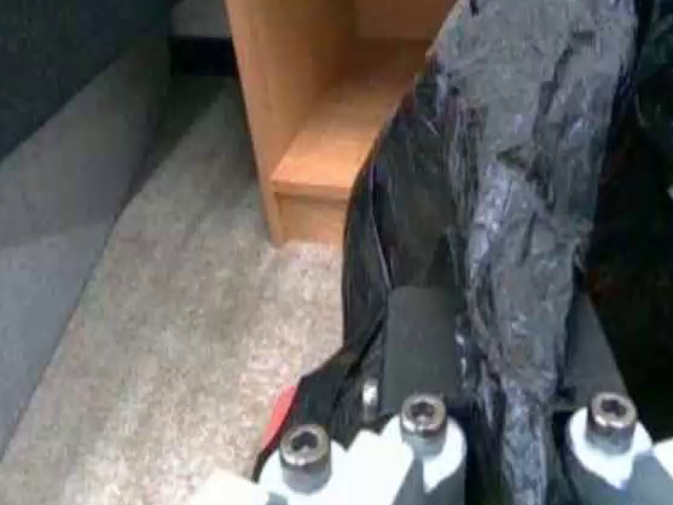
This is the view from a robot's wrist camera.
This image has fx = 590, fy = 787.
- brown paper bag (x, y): Brown paper bag not visible
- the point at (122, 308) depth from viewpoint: 26.1 inches
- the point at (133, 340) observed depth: 24.7 inches
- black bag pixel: (521, 207)
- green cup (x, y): Not in the image
